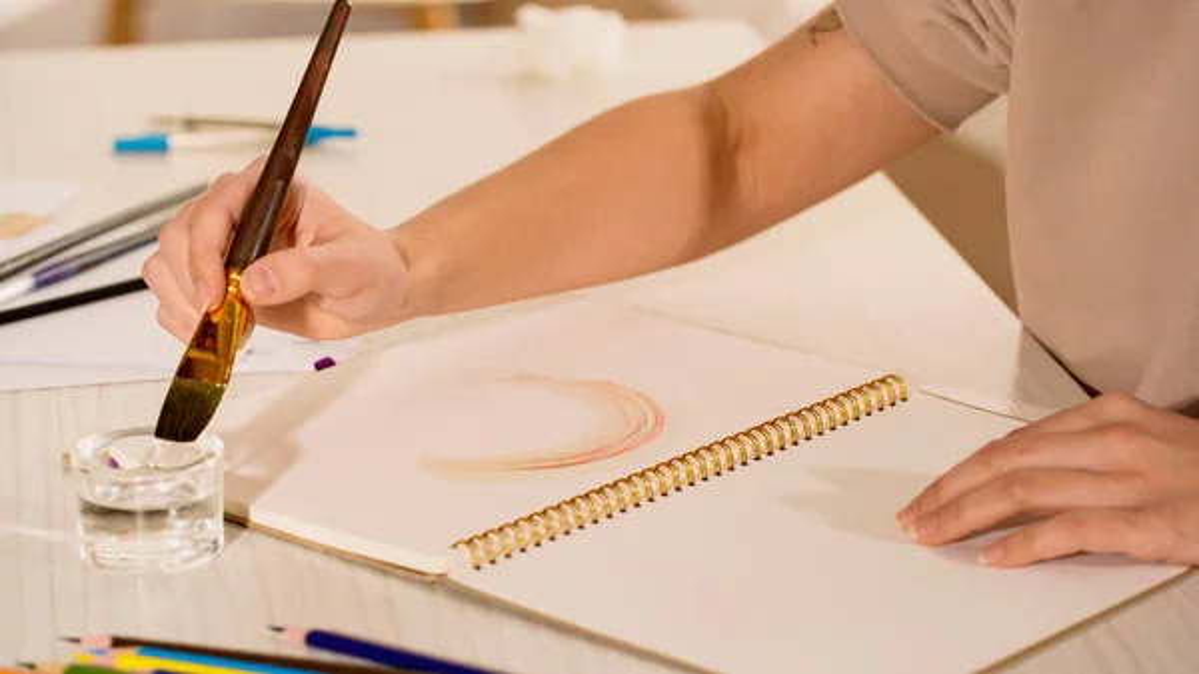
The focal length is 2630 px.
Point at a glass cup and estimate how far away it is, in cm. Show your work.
Location: (148, 501)
Edge pixels: (74, 485), (222, 515)
Span in pixels = sqrt((222 - 74)^2 + (515 - 485)^2) = 151 px
Physical span ≈ 6.6 cm
Depth = focal length * physical span / span in pixels = 2630 * 6.6 / 151 = 115.0 cm
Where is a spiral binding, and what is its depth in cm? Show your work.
Location: (682, 471)
Edge pixels: (458, 551), (906, 383)
Span in pixels = sqrt((906 - 458)^2 + (551 - 383)^2) = 478 px
Physical span ≈ 22.1 cm
Depth = focal length * physical span / span in pixels = 2630 * 22.1 / 478 = 121.6 cm
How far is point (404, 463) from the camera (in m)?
1.23
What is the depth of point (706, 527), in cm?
117.9
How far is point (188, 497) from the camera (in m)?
1.15
